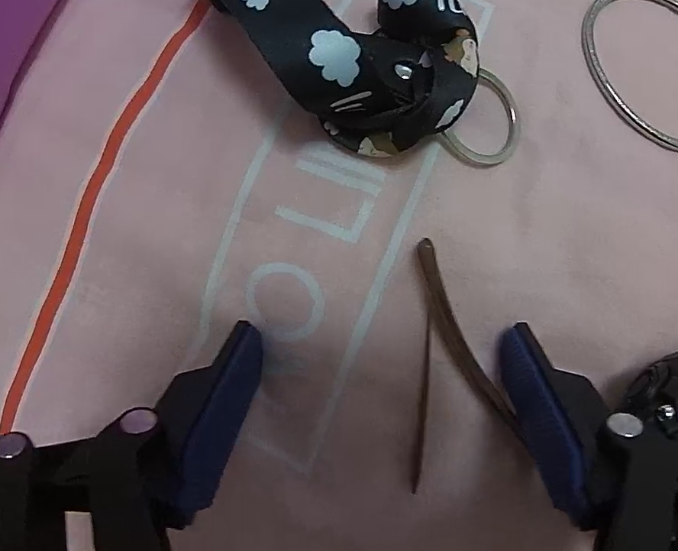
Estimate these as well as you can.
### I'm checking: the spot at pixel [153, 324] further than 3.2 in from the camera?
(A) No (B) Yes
B

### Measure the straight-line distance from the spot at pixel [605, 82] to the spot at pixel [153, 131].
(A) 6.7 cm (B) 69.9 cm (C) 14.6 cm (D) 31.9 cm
C

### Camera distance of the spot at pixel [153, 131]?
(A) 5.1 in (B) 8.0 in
A

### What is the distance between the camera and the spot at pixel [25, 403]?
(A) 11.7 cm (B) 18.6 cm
A

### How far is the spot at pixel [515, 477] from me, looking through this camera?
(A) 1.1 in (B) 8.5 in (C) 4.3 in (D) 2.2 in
C

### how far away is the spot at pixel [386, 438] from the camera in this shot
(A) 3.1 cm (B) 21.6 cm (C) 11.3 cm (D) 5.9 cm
C

